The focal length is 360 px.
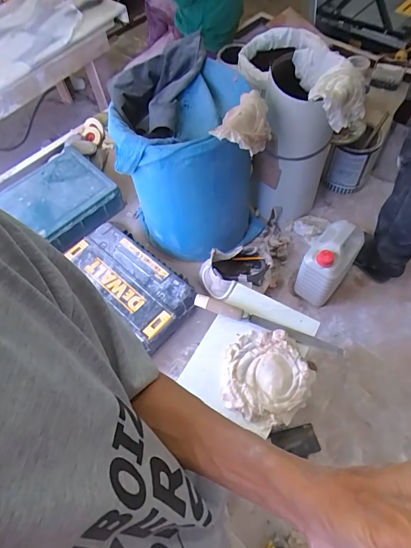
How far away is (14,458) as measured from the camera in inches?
7.12

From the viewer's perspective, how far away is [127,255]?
3.728 ft

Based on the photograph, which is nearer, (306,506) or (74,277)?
(306,506)

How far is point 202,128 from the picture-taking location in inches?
40.37

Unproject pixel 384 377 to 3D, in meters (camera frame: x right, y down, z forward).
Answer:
(0.508, 0.293, 1.010)

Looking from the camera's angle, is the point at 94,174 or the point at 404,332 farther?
the point at 94,174

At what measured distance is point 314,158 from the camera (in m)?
1.10

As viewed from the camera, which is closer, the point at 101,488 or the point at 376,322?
the point at 101,488

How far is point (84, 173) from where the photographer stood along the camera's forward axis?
53.35 inches

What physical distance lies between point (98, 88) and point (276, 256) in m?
1.58

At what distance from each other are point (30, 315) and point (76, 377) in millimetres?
51

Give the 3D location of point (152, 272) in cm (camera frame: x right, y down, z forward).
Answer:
(-16.4, -0.5, 109.6)

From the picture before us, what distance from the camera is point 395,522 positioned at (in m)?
0.19

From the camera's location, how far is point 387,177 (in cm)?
142.4

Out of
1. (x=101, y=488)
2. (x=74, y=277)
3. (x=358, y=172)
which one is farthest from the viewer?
(x=358, y=172)

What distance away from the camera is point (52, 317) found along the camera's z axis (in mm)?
244

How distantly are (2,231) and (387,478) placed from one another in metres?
0.29

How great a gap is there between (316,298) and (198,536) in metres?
0.84

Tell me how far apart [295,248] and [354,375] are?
449mm

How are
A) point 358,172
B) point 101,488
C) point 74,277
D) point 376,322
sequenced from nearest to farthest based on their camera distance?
1. point 101,488
2. point 74,277
3. point 376,322
4. point 358,172

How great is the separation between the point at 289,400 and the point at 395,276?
698 millimetres

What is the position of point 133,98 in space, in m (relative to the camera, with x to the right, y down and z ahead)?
(-0.191, -0.467, 0.950)

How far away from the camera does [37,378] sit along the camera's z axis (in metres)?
0.20
